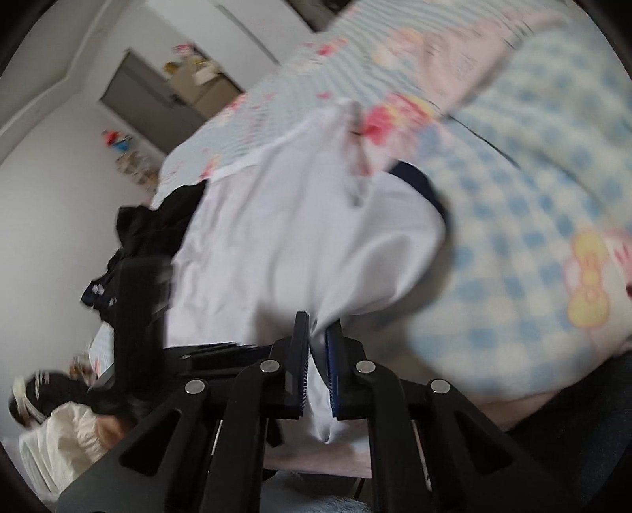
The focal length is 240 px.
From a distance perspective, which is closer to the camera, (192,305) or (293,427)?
(293,427)

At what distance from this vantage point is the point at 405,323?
0.448ft

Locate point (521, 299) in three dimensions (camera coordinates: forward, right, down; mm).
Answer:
(94, 111, 22)

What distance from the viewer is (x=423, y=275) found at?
142 millimetres

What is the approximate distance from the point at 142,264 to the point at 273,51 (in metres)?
2.010

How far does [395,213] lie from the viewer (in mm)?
152

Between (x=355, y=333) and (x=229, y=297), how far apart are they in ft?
0.507

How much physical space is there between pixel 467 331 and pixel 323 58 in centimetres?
70.5

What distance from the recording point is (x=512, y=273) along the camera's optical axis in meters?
0.104

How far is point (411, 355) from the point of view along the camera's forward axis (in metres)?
0.125

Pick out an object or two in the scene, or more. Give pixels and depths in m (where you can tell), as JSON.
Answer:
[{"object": "blue checked bed cover", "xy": [513, 236], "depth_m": 0.111}, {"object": "dark garment", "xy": [157, 220]}]

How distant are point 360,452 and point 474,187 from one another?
7.79 inches

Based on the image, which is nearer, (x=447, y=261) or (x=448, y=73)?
(x=447, y=261)

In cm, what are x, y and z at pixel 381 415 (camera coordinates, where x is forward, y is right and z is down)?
(5.8, 1.9, 4.6)

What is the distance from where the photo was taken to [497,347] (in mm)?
94

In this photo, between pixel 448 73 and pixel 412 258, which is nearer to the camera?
pixel 412 258

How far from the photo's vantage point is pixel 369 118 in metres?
0.280

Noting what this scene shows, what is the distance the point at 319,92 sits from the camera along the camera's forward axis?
437mm
